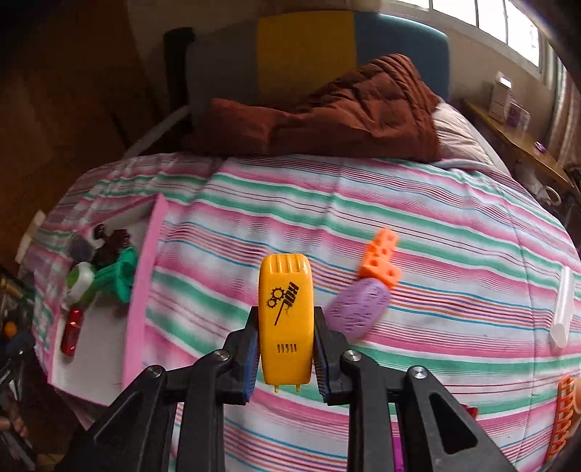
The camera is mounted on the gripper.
Point to the brown quilt, then give the depth in centimetres. It may not be in the frame, in which case answer None.
Answer: x=345, y=109, 31.8 centimetres
If you measured from the camera, would the orange block at x=381, y=260 or the point at x=180, y=233 be closer? It may not be in the frame, in which case answer None.
Answer: the orange block at x=381, y=260
Depth check: is the point at x=251, y=372 in front of the point at x=115, y=281 from the camera's point of view? Return a boolean.
Answer: true
Where in the image do you see any box, and how far from the camera (in centimetres)? It may not be in the frame, in which case answer None.
Answer: x=142, y=291, 21.1 centimetres
What distance is the point at x=411, y=246 from the camera at?
Answer: 23.5 centimetres
